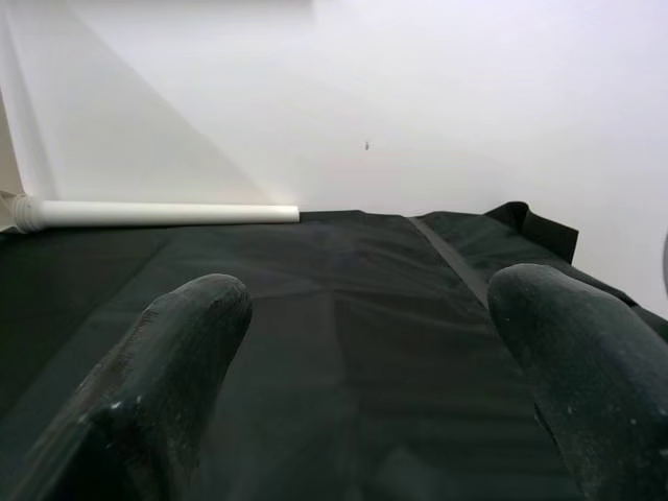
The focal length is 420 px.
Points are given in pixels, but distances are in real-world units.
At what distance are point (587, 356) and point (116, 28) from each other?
2.175 ft

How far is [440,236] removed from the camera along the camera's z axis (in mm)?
571

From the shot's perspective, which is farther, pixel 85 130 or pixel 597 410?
pixel 85 130

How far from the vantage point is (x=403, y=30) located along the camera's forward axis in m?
0.58

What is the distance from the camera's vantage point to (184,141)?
0.62 metres

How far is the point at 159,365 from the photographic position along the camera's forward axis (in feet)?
0.21

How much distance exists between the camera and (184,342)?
0.07 meters

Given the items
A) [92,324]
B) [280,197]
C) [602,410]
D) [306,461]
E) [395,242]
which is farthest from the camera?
[280,197]

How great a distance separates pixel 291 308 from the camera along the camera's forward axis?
366mm

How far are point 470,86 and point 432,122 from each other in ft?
0.24

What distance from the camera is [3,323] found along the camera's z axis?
34.5cm

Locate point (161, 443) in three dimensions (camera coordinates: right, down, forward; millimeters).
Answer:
(-26, 30, 62)

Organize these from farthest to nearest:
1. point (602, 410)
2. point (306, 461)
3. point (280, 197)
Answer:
point (280, 197) → point (306, 461) → point (602, 410)

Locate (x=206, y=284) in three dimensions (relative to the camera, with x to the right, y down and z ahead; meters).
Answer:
(-0.027, 0.009, 0.090)

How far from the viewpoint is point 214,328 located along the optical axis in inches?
3.18

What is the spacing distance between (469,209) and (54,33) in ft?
2.09

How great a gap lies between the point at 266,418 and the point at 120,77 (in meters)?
0.54

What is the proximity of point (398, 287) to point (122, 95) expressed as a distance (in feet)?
1.55

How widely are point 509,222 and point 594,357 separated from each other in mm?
603

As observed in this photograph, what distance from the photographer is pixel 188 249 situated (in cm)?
51.1

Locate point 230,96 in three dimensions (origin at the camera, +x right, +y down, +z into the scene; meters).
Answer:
(-0.148, -0.209, 0.600)
